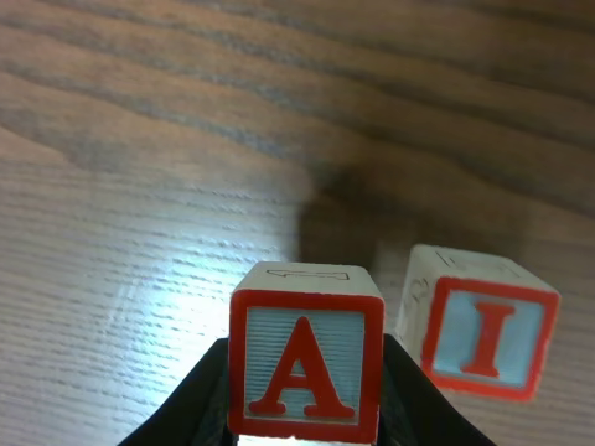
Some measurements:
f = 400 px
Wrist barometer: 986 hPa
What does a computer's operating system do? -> It manages the computer's hardware and lets other programs run.
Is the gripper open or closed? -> The gripper looks partly open, with its dark fingers on either side of a block.
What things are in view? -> Two letter blocks, dark gripper fingers, wood-grain surface
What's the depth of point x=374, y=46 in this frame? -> 11.6 cm
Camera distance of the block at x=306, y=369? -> 7.8 cm
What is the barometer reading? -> 986 hPa
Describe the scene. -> Two white cubes with red-bordered letters are seen from above on a brown wood-grain surface. The one near the bottom center shows a red A and sits between dark gripper fingers, while the one to its right shows a red I. Light reflects off the left side of the surface.
